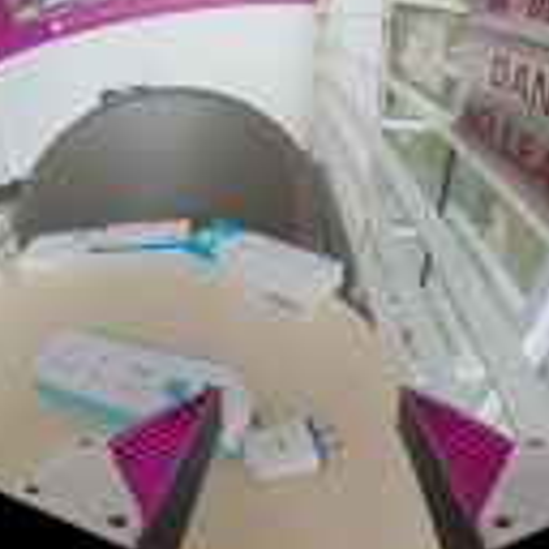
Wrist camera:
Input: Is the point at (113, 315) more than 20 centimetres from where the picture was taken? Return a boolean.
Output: true
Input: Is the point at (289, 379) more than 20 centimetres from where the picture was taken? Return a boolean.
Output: true
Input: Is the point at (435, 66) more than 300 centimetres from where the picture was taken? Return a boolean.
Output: false
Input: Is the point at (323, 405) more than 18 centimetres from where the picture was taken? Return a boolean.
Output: true
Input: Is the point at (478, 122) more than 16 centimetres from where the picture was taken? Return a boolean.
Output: true
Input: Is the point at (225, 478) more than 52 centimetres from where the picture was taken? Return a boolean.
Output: false
